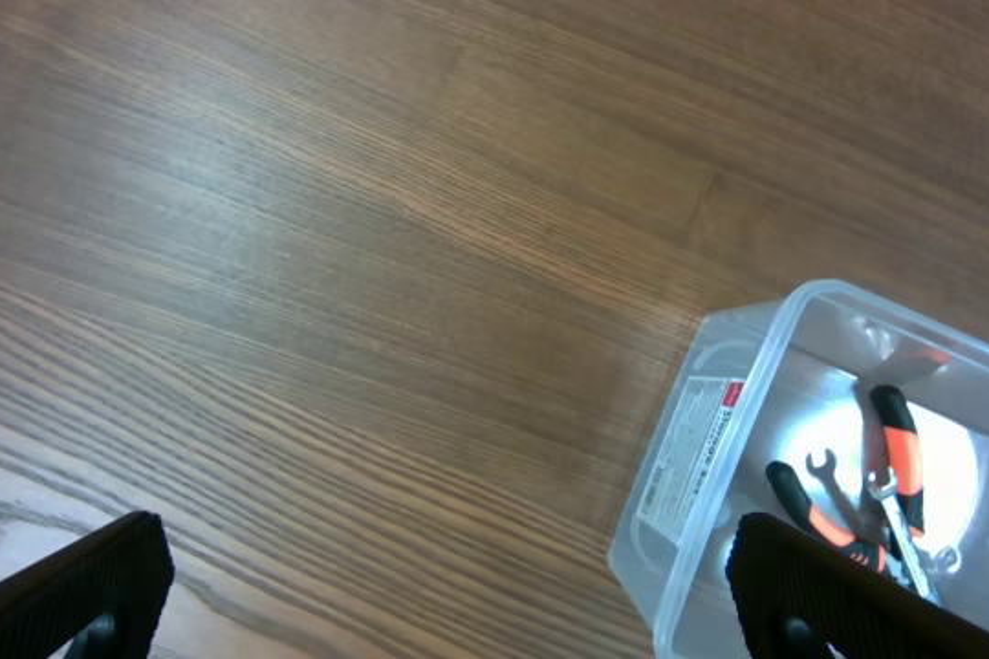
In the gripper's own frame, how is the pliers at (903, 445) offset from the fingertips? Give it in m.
right by 0.262 m, down by 0.139 m, forward by 0.210 m
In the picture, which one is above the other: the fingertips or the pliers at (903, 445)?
the pliers at (903, 445)
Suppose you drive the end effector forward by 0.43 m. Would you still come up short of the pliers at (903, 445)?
no
